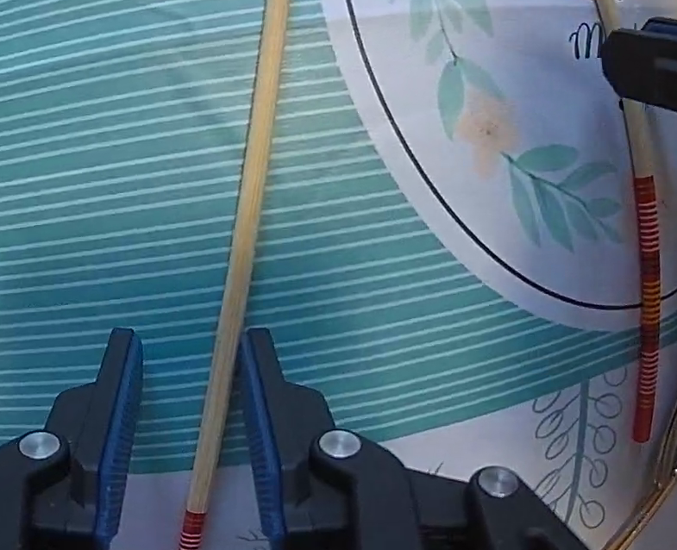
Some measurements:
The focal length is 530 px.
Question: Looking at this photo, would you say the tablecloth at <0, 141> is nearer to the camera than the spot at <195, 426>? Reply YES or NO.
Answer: YES.

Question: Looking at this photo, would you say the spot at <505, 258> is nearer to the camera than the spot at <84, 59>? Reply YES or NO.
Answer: NO.

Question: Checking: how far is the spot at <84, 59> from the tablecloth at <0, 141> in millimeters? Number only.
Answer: 28

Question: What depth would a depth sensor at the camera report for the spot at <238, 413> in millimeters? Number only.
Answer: 122

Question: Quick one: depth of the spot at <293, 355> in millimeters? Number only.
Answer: 123

